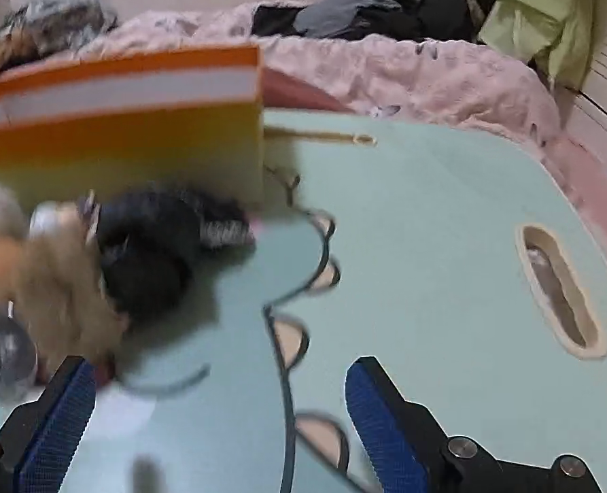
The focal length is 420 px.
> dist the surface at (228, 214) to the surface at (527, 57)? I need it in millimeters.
950mm
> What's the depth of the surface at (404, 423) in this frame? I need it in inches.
3.3in
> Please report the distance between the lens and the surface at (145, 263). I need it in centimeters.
14.6cm
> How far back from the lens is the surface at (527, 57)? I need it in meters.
0.817m
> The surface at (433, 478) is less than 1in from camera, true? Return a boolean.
false
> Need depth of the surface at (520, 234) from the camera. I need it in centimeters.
23.5cm
